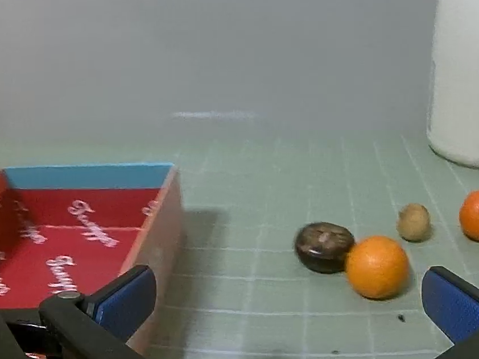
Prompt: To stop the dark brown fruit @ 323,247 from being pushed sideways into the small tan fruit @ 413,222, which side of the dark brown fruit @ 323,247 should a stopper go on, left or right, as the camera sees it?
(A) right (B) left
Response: A

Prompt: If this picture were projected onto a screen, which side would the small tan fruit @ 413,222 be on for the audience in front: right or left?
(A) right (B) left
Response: A

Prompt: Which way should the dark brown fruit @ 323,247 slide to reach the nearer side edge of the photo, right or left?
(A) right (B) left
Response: A

